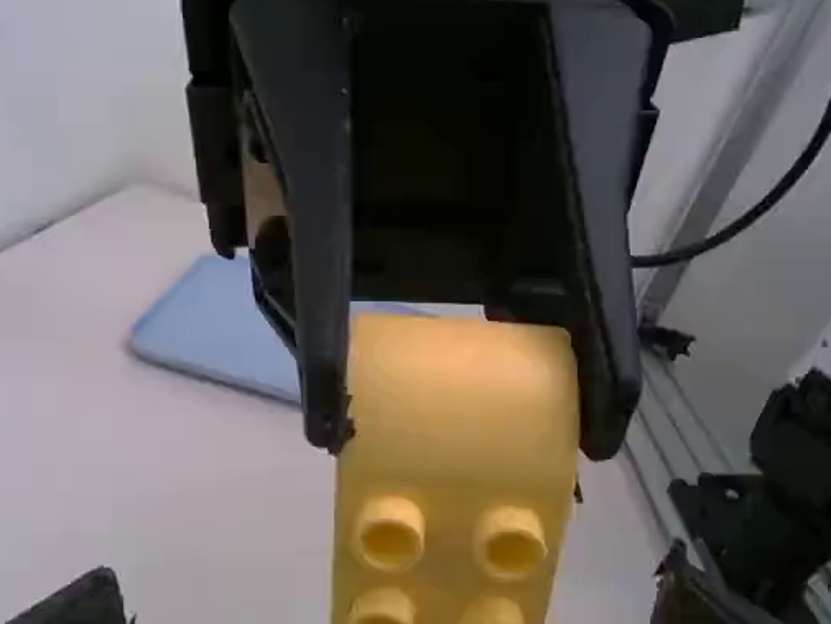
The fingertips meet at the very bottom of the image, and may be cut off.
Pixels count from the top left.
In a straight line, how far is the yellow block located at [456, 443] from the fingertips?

2.8 centimetres.

